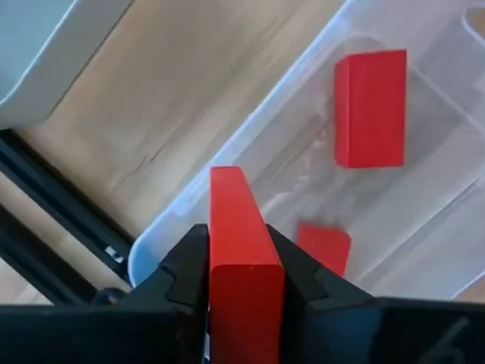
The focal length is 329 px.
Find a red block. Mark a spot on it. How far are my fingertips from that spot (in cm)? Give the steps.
Where the fingertips would meet: pixel (232, 242), depth ≈ 11.0 cm
Red block: pixel (242, 257), depth ≈ 6.9 cm
Forward = object depth - fingertip depth = 6.9 - 11.0 = -4.1 cm
Right of the fingertips ≈ -0.2 cm
Down from the fingertips ≈ -0.4 cm
Distance = √(forward² + right² + down²) = √((-4.1)² + (-0.2)² + (-0.4)²) = 4.1 cm
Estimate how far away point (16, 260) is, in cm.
23.6
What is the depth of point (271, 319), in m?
0.069
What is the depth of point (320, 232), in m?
0.208
